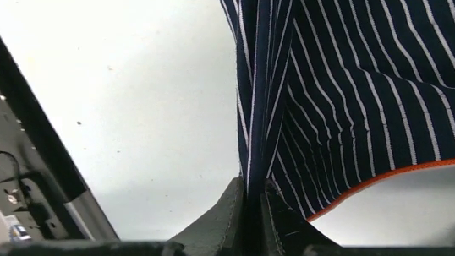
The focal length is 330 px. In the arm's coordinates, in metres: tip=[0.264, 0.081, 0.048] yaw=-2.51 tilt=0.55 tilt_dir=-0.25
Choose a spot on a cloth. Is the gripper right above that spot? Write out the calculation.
Cloth: pixel (378, 47)
Going straight down, the gripper lands at: (278, 147)
Offset right in the picture ≈ 0.044 m
Offset up in the picture ≈ 0.057 m
Picture right, in the arm's axes = (cos(yaw), sin(yaw)) = (cos(-2.51), sin(-2.51)) = (-0.807, -0.590)
Picture up, in the arm's axes = (-sin(yaw), cos(yaw)) = (0.590, -0.807)
Move = offset right × picture right + offset up × picture up = 0.044 × (-0.807, -0.590) + 0.057 × (0.590, -0.807) = (-0.002, -0.072) m
Goal = tip + move = (0.264, 0.081) + (-0.002, -0.072) = (0.262, 0.009) m
Distance to move = √((-0.002)² + (-0.072)²) = 0.072 m
Lined up (within 0.02 m)? 0.072 ≥ 0.02, so no
